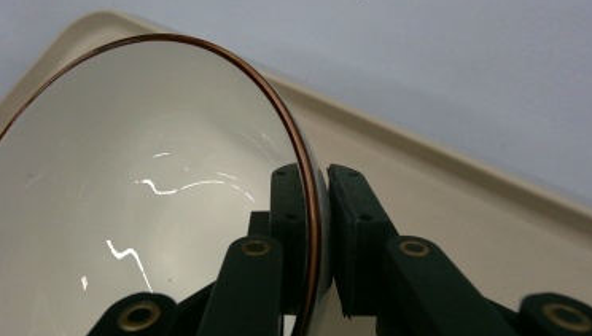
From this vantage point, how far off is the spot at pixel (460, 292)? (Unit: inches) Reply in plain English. The depth is 2.0 inches.
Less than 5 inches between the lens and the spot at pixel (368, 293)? yes
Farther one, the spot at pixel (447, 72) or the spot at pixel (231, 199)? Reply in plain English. I'd go with the spot at pixel (447, 72).
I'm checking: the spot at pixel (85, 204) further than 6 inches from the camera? no
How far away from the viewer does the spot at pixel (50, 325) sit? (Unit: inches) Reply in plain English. Approximately 4.3 inches.
